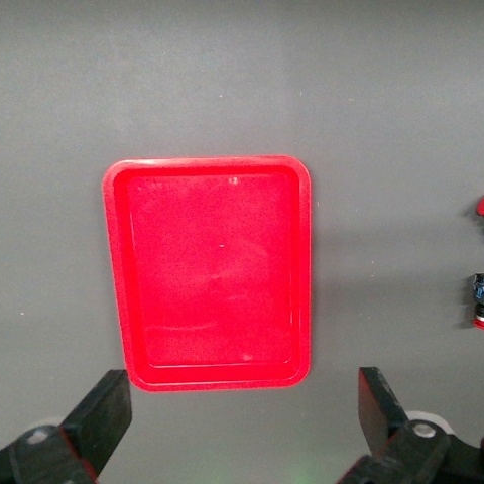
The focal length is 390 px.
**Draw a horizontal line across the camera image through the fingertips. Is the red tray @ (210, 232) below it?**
no

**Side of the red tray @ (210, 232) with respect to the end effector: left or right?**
left

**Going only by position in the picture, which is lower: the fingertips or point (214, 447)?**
point (214, 447)

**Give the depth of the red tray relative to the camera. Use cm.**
54.1

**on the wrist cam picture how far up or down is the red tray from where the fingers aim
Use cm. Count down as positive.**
-4.8

